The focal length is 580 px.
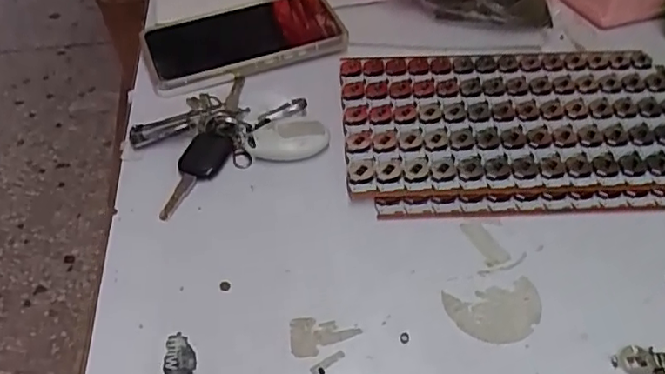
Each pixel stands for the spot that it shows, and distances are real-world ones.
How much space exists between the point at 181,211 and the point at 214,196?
2.4cm

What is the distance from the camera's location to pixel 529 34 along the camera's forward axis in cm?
48.6

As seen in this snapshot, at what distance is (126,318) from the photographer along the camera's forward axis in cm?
31.8

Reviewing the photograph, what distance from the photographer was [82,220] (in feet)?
4.470

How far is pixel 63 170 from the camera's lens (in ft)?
4.936

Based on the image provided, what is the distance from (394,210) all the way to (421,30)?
0.206 metres

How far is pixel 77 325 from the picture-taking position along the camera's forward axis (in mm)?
1178

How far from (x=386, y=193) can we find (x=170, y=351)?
0.160 m

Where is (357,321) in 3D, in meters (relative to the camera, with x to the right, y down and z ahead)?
(0.014, 0.073, 0.317)

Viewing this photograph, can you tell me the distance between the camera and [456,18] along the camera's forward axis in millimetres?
491

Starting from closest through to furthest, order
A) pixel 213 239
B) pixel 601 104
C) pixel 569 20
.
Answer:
pixel 213 239, pixel 601 104, pixel 569 20

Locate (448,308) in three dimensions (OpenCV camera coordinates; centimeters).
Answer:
(6.4, 6.7, 32.2)

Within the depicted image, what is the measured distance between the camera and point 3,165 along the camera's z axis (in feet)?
4.986

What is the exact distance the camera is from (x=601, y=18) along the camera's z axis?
1.664 ft

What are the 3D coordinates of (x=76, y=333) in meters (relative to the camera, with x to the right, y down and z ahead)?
(-0.515, 0.295, 1.168)

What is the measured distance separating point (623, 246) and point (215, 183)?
26.1cm

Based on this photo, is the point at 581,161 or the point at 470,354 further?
the point at 581,161

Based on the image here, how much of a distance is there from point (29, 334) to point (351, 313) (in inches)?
42.65

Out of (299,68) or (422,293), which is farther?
(299,68)

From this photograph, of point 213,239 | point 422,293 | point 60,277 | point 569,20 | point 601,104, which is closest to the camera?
point 422,293

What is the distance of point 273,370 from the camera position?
11.73 inches

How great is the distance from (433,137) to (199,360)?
211 millimetres

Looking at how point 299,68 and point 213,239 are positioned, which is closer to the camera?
point 213,239
